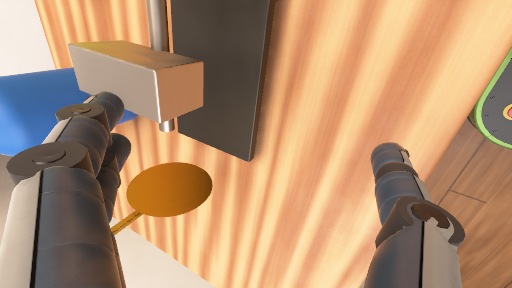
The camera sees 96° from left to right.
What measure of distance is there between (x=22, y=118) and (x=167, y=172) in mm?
175

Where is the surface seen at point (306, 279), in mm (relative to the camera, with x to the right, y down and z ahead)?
(85, 228, 391)

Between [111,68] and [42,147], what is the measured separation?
12.7 cm

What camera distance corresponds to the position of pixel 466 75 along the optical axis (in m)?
0.193

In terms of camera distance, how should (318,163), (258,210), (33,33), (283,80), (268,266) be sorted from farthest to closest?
(33,33) > (268,266) > (258,210) > (318,163) > (283,80)

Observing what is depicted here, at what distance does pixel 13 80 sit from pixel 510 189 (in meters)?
1.445

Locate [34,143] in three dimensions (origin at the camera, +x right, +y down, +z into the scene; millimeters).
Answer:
(-279, -1, 294)

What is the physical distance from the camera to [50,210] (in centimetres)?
4.9

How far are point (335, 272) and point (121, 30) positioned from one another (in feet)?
1.636

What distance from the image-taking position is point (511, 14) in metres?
0.168

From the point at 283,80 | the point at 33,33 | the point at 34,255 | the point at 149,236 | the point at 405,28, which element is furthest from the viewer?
the point at 33,33

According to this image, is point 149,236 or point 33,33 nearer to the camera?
point 149,236

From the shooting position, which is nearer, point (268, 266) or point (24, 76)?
point (24, 76)

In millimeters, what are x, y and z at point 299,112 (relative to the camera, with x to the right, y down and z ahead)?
(52, -37, 277)

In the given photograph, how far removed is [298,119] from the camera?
0.922ft

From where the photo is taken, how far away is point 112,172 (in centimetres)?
10.2

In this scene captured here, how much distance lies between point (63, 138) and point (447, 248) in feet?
0.392

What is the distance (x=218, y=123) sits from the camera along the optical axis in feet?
1.030

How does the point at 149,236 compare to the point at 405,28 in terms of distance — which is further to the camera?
the point at 149,236

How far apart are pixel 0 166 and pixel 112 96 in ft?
8.240

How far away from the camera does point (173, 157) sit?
0.433 meters

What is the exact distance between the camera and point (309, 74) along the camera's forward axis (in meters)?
0.253

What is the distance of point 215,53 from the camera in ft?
0.893
